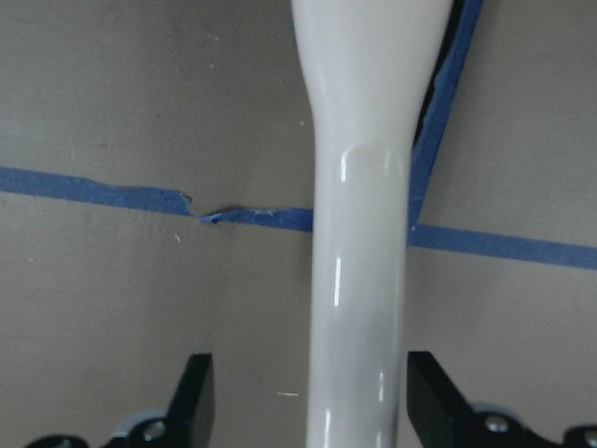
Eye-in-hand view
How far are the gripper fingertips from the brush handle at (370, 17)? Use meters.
0.116 meters

